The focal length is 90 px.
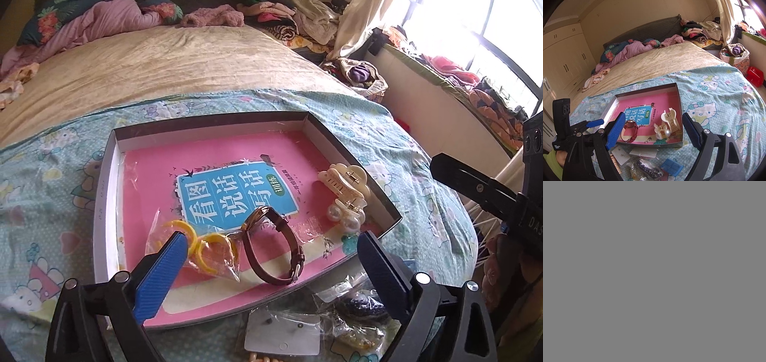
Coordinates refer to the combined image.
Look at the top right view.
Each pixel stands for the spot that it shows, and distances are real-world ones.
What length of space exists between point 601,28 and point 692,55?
8.836ft

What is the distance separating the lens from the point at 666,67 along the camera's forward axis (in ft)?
1.892

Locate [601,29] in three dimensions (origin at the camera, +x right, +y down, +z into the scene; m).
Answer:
(-1.585, -1.884, 1.688)

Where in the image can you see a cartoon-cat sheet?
(717, 100)

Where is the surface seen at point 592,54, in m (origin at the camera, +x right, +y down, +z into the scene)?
(-2.093, -1.270, 2.187)

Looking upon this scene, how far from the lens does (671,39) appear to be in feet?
4.062

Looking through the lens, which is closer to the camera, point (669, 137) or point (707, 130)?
point (707, 130)

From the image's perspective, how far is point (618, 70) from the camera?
3.283 ft

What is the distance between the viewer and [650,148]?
182 mm

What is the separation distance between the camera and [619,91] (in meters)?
0.497

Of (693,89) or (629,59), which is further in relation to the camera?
(629,59)

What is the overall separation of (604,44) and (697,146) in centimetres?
274.4

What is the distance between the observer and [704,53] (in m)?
0.578

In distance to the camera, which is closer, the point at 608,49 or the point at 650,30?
the point at 608,49

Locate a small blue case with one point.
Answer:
(672, 166)

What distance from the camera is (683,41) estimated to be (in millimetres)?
1166

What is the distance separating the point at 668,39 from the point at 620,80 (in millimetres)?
1106

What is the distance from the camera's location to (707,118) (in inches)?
7.62

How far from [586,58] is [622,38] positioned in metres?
1.427
